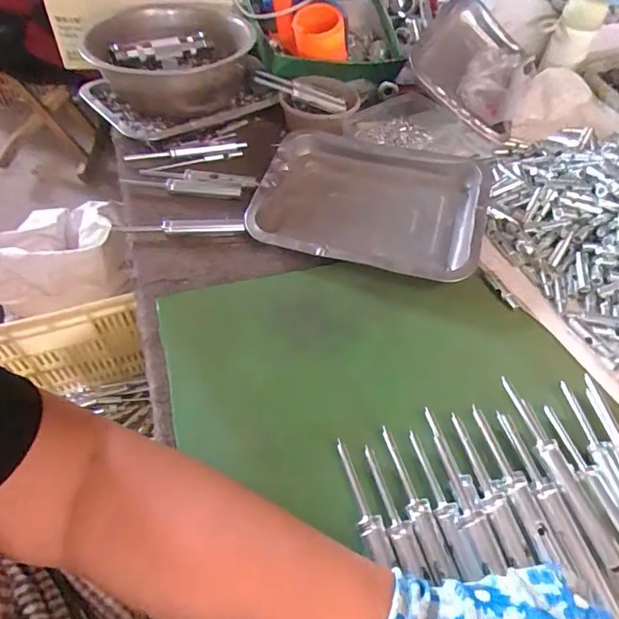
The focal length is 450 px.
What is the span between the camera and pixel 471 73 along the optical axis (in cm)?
65.0

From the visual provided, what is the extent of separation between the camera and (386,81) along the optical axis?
0.72 meters

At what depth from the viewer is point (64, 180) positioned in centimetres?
146.5

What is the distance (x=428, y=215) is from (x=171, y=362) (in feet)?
1.08

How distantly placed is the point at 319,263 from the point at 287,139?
19.5 cm

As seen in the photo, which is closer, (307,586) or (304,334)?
(307,586)

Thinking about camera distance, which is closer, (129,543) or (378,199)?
(129,543)

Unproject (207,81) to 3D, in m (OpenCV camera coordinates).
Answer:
(-0.129, -0.289, 0.575)

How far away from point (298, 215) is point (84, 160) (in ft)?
3.83

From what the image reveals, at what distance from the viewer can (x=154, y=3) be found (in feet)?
2.19

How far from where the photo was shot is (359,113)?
624 millimetres

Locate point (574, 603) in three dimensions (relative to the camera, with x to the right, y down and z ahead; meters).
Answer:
(0.142, 0.157, 0.239)

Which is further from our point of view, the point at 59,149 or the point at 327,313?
the point at 59,149

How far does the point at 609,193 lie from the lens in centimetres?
50.7

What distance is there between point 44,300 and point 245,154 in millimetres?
558

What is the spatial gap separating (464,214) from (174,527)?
0.43m

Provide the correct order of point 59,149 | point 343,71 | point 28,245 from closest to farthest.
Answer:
1. point 343,71
2. point 28,245
3. point 59,149

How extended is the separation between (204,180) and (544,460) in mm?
470

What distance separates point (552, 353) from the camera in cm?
42.4

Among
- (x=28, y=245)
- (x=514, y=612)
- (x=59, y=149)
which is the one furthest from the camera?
(x=59, y=149)

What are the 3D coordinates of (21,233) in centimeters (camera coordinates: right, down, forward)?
(-56.4, -15.0, 92.2)

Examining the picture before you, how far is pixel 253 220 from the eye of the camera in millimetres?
506

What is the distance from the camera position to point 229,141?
2.012ft
